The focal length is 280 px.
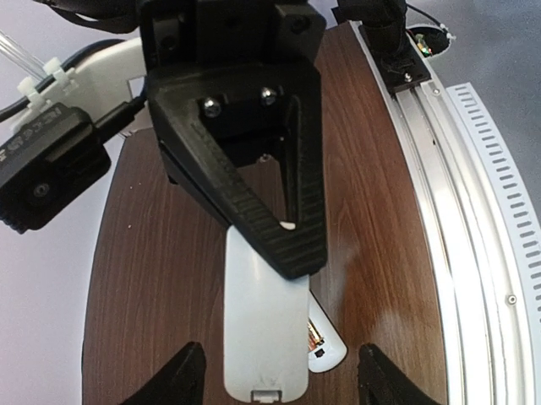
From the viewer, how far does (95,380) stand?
1.461 feet

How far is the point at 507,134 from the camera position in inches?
10.01

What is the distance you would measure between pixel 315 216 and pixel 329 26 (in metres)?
0.598

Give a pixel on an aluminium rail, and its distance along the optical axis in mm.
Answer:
(461, 219), 259 mm

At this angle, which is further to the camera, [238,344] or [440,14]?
[440,14]

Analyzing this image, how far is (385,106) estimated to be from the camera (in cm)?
36.0

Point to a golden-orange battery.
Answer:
[314,338]

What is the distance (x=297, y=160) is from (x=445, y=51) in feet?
1.372

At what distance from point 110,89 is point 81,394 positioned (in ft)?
2.457

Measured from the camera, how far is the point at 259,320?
0.082m

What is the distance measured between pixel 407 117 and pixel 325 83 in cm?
16.2

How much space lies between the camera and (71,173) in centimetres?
9.1

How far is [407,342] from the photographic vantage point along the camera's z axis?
9.47 inches

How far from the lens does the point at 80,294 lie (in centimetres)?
57.7

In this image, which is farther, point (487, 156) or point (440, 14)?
point (440, 14)

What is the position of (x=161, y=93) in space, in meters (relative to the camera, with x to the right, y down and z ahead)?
(-0.039, -0.040, 0.085)

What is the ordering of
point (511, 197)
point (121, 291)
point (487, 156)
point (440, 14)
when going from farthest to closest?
point (121, 291) → point (440, 14) → point (487, 156) → point (511, 197)

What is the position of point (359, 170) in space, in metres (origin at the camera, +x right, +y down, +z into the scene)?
(0.102, -0.051, 0.344)

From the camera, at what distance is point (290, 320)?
83 millimetres
